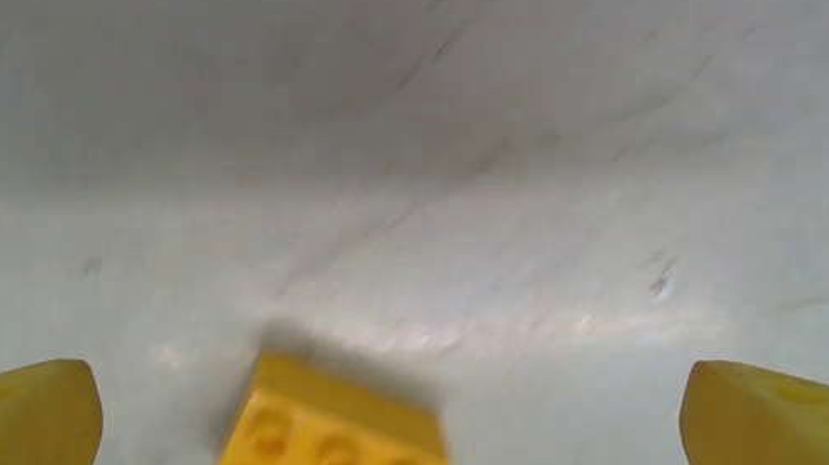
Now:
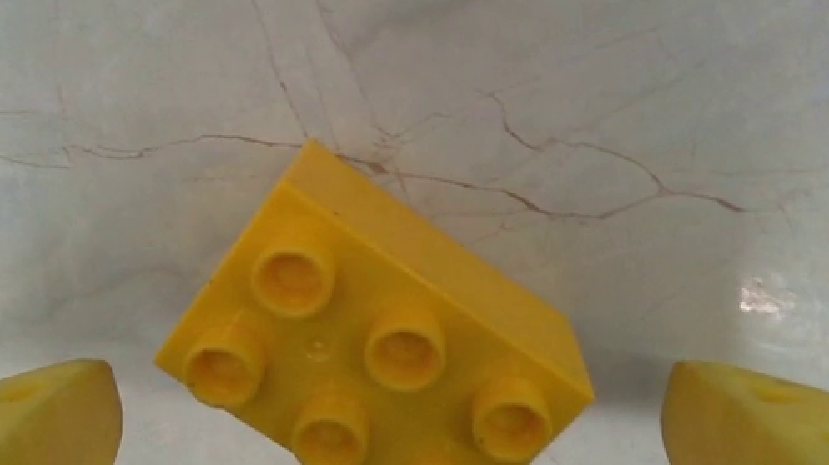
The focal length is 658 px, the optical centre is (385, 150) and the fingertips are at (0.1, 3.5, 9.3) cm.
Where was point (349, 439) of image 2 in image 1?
out of view
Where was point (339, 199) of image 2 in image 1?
[292, 388]
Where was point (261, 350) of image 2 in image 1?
out of view
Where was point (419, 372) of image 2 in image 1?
out of view
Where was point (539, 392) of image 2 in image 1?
out of view
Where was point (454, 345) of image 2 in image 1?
[367, 462]
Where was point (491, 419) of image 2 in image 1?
out of view
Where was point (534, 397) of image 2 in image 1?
out of view
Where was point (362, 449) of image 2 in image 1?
out of view
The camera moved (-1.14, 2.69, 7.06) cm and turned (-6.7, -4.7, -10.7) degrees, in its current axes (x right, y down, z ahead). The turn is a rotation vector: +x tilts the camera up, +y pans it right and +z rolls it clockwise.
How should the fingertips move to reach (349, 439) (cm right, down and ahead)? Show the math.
Same point in image 1: out of view, so can't triangulate
Estimated depth ≈ 8.2 cm
Right of the camera = (x - centre x) × depth / focal length = (349 - 385) × 8.2 / 658 = -0.4 cm
Down from the camera = (y - centre y) × depth / focal length = (439 - 150) × 8.2 / 658 = 3.6 cm
From the fingertips = (right, down, depth) - fingertips = (-0.4, 3.6, 8.2) - (0.1, 3.5, 9.3) = (-0.5, 0.1, -1.1) cm
Would the fingertips close on that exact spot? yes
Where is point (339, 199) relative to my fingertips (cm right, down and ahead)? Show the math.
Same point in image 1: (292, 388)
Lens distortion: small
With the camera's turn undone = (292, 388) rotated by (6.7, 4.7, 10.7) degrees = (315, 287)
Shift in y = 287 - 199 = 88 px
Pixels from centre = 287 - 150 = 137 px
Depth = (focal length × move down - pixels from centre × move ahead) / shift = (658 × 2.69 - 137 × 7.06) / 88 = (1770.02 - 967.22) / 88 = 802.8 / 88 = 9.1 cm
Right of the camera = (x - centre x) × depth / focal length = (339 - 385) × 9.1 / 658 = -0.6 cm
Down from the camera = (y - centre y) × depth / focal length = (199 - 150) × 9.1 / 658 = 0.7 cm
From the fingertips = (right, down, depth) - fingertips = (-0.6, 0.7, 9.1) - (0.1, 3.5, 9.3) = (-0.7, -2.8, -0.2) cm
Would the fingertips close on that exact spot? no
